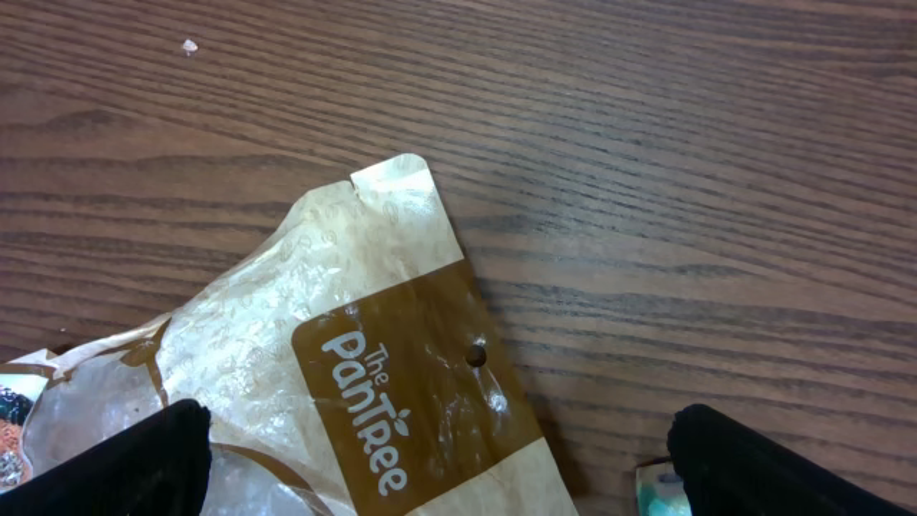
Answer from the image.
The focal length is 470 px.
How big is the gap between the gripper tips and the packet near column 333, row 349? The packet near column 333, row 349 is 7cm away.
